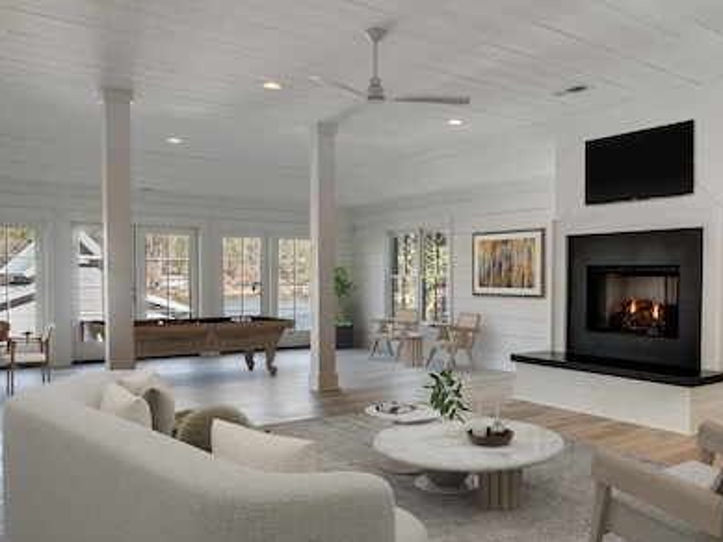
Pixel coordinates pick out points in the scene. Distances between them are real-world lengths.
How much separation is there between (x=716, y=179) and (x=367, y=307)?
24.9 ft

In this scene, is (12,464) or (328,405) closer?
(12,464)

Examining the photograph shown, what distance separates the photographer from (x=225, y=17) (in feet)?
14.3

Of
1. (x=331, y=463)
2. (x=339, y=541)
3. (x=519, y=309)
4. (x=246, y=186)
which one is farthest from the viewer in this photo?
(x=246, y=186)

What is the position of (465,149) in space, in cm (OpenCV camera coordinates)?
(135, -156, 820)

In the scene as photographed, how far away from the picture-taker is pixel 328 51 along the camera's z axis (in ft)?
16.1

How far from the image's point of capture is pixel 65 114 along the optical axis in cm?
705

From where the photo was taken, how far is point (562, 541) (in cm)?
306

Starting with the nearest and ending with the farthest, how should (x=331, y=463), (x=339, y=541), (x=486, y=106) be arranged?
(x=339, y=541) < (x=331, y=463) < (x=486, y=106)

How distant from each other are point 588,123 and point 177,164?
5.93 metres

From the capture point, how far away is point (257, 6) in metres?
4.16

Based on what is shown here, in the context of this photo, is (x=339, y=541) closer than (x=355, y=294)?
Yes

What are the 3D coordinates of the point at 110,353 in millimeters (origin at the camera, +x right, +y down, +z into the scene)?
(-2161, 729, 5926)

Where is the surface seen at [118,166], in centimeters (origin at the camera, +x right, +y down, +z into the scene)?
(-213, -92, 606)

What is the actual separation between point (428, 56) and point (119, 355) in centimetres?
368

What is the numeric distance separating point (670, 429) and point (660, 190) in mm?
2145

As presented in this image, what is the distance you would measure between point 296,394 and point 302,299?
16.4ft

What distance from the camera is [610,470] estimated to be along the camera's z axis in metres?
2.54

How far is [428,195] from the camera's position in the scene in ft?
34.3

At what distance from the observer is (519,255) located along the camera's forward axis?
8803 mm

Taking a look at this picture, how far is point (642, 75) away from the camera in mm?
5163

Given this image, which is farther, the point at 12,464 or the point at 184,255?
the point at 184,255

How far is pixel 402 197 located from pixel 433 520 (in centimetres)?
783
